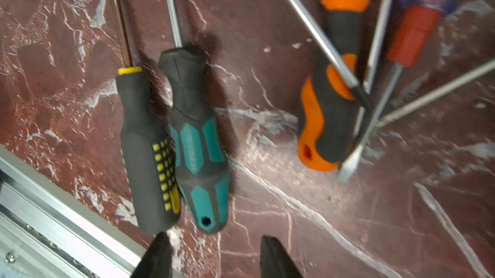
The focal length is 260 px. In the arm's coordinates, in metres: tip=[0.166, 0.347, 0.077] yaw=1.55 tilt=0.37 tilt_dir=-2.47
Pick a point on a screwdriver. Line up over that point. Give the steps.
Screwdriver: pixel (202, 164)
Where the gripper would land: (243, 169)
Error right in the picture ~ -0.018 m
Error up in the picture ~ 0.013 m
Picture right, in the arm's axes = (cos(yaw), sin(yaw)) = (cos(1.55), sin(1.55)) = (0.021, 1.000)
Picture up, in the arm's axes = (-sin(yaw), cos(yaw)) = (-1.000, 0.021)
Move = error right * picture right + error up * picture up = -0.018 * (0.021, 1.000) + 0.013 * (-1.000, 0.021) = (-0.013, -0.018) m
Goal = tip + move = (0.166, 0.347) + (-0.013, -0.018) = (0.153, 0.329) m
Length of the move = sqrt((-0.013)**2 + (-0.018)**2) = 0.022 m
Lined up before moving (within 0.02 m)? 0.022 >= 0.02, so no
